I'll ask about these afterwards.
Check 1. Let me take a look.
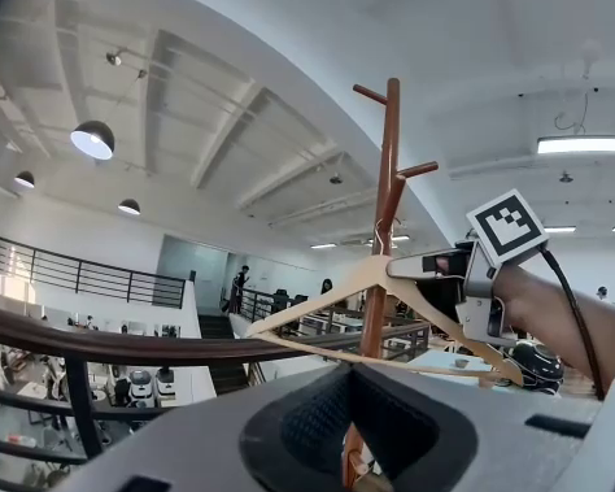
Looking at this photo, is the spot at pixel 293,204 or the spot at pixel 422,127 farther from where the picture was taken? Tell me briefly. the spot at pixel 293,204
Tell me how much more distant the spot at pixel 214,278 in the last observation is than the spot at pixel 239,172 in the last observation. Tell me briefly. 1.59 m more distance.
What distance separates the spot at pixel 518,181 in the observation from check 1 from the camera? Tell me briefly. 2.54 m from the camera.
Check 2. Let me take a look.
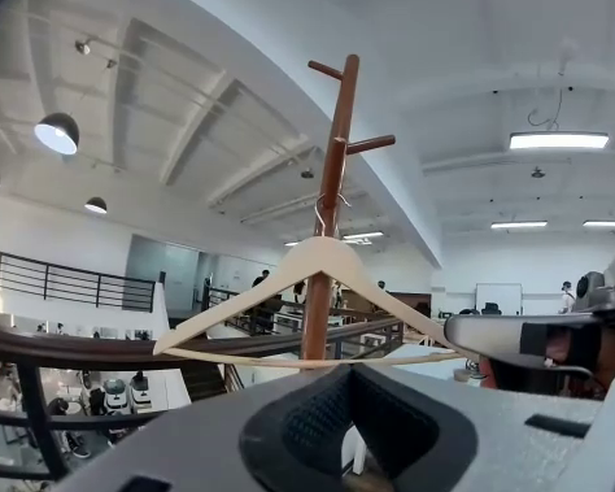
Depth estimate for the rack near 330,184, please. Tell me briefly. 0.29 m, roughly.
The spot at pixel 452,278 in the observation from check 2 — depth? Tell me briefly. That's 5.02 m.
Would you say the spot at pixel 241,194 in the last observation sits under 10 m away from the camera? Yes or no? Yes
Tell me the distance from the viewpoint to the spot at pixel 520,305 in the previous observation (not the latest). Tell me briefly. Somewhere near 0.13 m.
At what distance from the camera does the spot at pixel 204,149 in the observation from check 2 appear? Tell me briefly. Looks like 4.38 m.
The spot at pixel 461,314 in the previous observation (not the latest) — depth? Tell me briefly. Roughly 0.17 m from the viewpoint.
